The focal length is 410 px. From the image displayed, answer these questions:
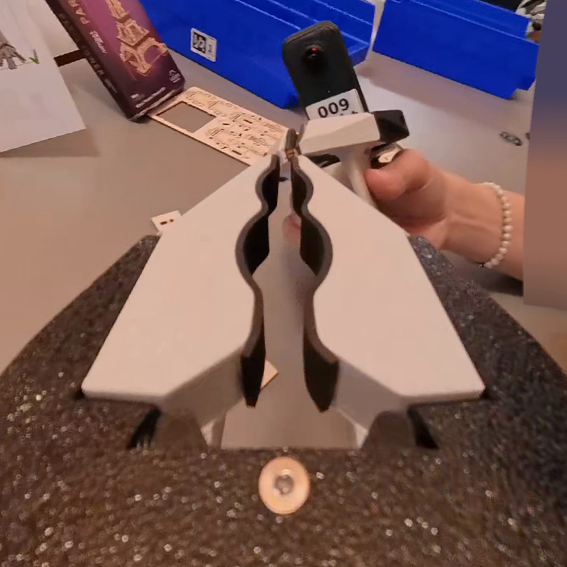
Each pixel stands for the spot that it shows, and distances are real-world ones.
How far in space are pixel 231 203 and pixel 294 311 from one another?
0.204 metres

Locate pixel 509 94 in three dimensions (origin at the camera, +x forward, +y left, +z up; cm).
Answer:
(66.9, -40.1, 33.8)

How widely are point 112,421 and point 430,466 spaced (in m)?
0.045

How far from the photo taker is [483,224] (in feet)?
1.009

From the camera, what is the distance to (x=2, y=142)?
1.047 feet

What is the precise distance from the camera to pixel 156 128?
15.62 inches

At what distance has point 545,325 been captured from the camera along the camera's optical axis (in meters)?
0.354

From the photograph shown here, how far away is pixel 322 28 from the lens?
261mm

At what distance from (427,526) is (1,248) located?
0.311 m

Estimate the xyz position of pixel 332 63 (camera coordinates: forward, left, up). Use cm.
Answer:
(27.3, -3.6, 16.3)

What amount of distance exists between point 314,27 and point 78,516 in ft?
0.997

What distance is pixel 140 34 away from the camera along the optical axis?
38.6 cm

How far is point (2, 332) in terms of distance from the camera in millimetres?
250

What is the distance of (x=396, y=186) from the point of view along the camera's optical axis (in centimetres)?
22.1

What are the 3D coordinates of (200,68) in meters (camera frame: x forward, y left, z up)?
(0.495, 0.110, 0.287)

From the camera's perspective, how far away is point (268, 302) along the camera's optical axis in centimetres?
30.5
